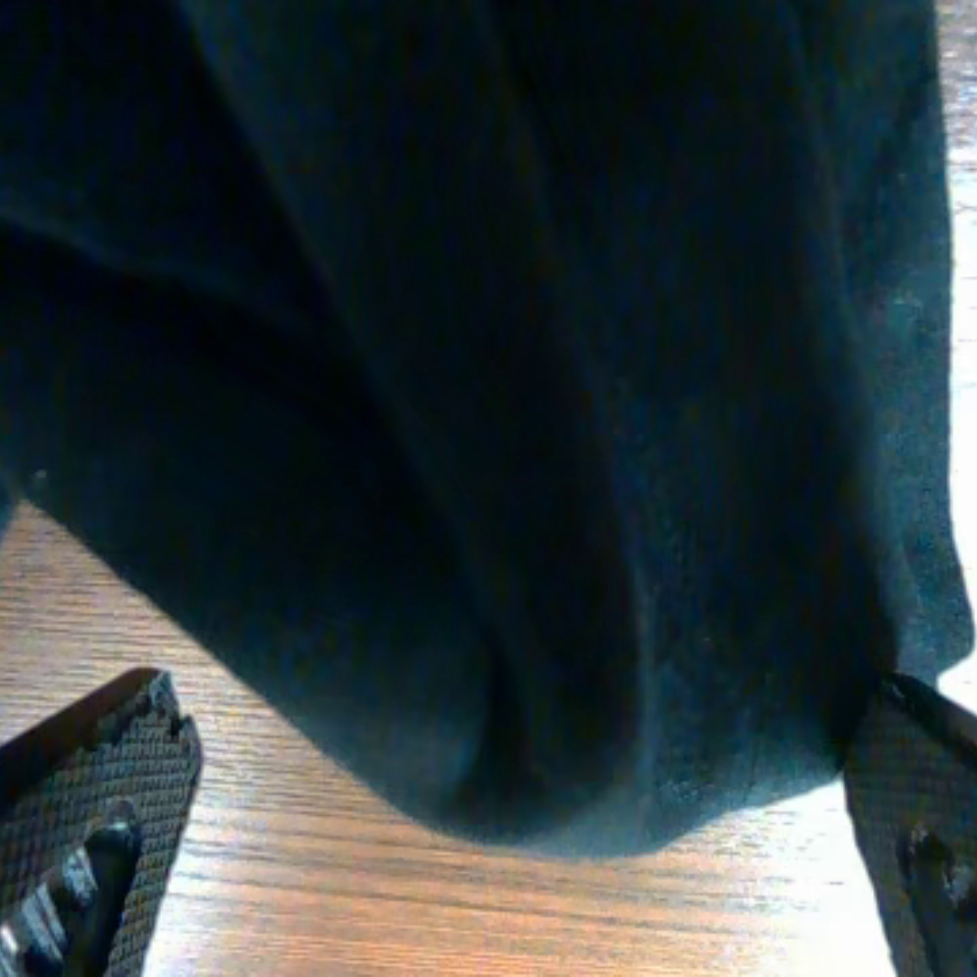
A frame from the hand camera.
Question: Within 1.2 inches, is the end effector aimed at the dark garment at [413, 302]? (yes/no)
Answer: no

